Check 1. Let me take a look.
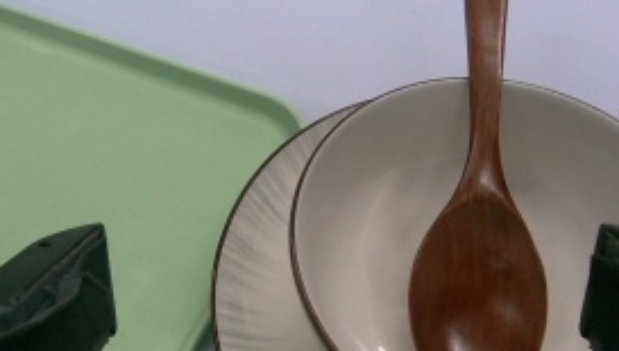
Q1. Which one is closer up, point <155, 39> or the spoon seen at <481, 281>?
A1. spoon seen at <481, 281>

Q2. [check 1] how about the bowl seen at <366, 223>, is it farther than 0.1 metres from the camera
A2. Yes

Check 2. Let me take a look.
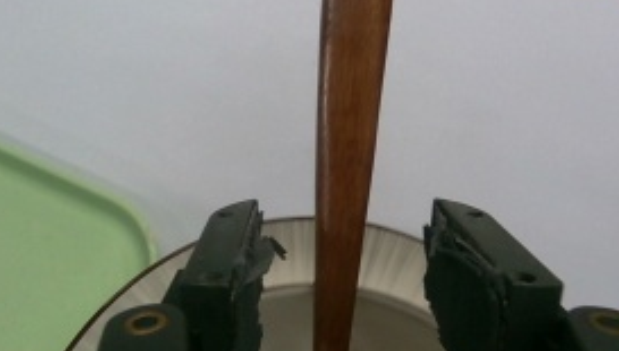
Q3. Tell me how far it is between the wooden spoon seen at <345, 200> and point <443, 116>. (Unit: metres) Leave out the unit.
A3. 0.174

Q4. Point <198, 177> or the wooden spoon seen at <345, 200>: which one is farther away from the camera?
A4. point <198, 177>

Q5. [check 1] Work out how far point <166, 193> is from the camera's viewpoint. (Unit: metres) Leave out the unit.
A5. 0.228

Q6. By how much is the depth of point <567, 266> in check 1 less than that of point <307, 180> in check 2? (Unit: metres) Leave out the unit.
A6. 0.063

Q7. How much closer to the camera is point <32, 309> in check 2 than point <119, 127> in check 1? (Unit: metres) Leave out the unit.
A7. 0.071

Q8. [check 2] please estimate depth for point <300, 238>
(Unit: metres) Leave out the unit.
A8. 0.173

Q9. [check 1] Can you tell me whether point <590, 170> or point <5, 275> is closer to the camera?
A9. point <5, 275>

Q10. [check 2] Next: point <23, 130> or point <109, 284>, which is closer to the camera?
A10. point <109, 284>

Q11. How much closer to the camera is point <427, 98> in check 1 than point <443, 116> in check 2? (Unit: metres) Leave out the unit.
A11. 0.082

